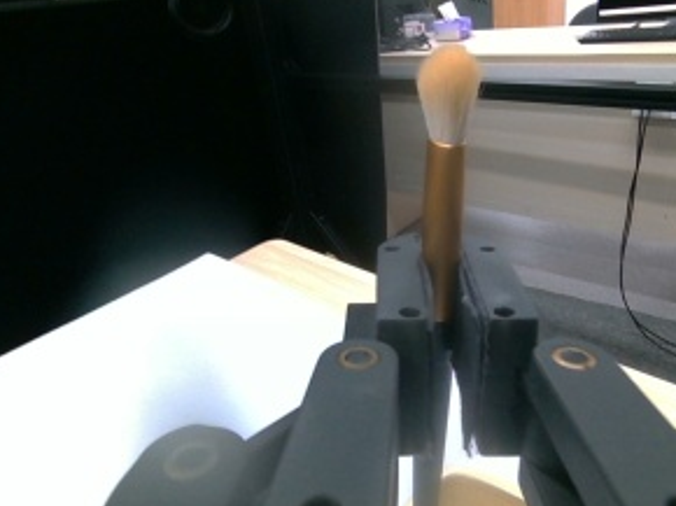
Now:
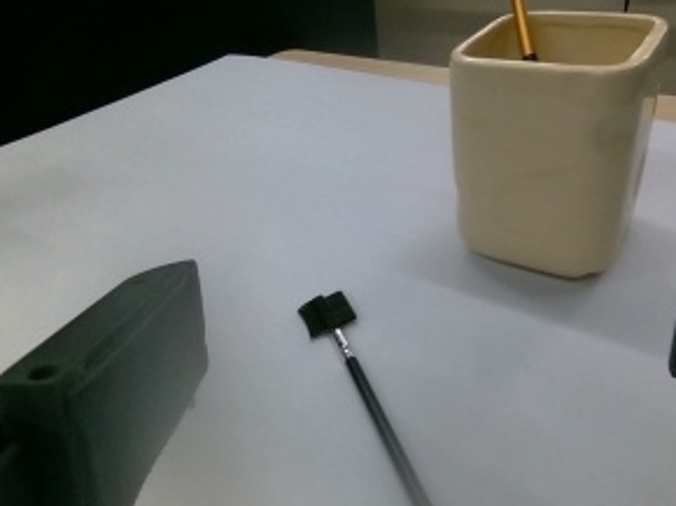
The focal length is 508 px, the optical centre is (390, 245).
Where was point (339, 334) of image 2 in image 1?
out of view
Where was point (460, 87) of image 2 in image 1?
out of view
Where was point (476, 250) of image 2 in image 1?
out of view
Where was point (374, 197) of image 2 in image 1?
out of view
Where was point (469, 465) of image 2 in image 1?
out of view
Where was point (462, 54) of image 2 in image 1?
out of view
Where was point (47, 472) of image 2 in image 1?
on the gripper
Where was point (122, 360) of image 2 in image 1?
on the gripper
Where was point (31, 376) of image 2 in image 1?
on the gripper
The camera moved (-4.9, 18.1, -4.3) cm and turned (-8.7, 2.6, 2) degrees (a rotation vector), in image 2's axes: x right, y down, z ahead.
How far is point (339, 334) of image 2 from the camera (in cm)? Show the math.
Match in image 1: out of view, so can't triangulate
Estimated depth ≈ 24.3 cm
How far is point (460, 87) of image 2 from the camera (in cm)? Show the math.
Match in image 1: out of view, so can't triangulate
Estimated depth ≈ 22.3 cm
